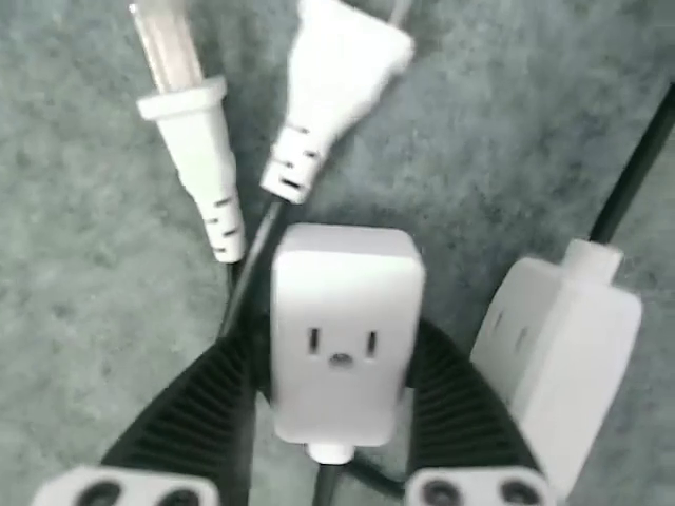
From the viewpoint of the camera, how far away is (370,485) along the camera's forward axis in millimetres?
145

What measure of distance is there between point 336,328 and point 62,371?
0.267ft

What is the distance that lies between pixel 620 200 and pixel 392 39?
7.3 centimetres

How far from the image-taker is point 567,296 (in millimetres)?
104

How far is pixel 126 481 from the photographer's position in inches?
2.81

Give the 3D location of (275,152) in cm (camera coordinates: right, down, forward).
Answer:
(-1.4, -2.4, 11.8)

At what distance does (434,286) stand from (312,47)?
0.069 metres

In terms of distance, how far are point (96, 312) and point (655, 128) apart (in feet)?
0.500

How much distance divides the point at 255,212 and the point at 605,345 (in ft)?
0.288

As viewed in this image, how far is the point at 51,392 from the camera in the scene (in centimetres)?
13.4

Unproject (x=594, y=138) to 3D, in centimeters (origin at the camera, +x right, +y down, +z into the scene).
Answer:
(6.7, -2.8, 12.4)

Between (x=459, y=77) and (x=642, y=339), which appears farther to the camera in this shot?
(x=642, y=339)

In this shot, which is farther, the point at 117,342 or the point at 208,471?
the point at 117,342

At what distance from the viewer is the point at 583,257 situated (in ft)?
0.359

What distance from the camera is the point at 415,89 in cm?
11.9

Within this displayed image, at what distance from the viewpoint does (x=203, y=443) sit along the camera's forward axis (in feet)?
0.281

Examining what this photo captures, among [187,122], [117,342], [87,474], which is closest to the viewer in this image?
[87,474]

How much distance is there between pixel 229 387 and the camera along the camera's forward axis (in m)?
0.100

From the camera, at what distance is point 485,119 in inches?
4.73

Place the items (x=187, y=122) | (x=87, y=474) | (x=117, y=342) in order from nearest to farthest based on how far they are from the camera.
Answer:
(x=87, y=474), (x=187, y=122), (x=117, y=342)

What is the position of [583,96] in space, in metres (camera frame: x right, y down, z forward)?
(0.063, -0.038, 0.121)

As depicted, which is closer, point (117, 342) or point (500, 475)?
point (500, 475)

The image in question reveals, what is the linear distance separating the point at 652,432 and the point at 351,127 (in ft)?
0.422
